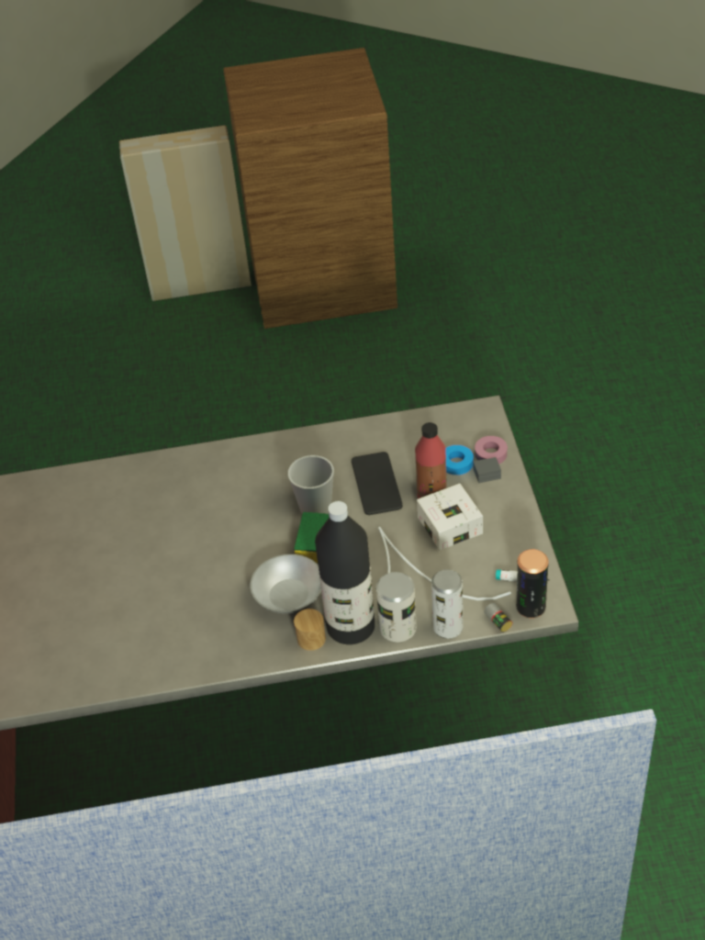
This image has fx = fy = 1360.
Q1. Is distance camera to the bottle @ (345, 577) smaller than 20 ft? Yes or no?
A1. Yes.

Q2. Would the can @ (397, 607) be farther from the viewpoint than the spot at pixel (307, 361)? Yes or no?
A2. No.

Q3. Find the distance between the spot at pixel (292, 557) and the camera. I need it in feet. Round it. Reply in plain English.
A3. It's roughly 8 ft from the lens.

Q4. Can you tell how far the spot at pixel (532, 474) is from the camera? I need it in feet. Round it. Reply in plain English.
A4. Approximately 12 ft.

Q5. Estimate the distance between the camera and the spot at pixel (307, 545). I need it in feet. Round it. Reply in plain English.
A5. I'd estimate 8 ft.

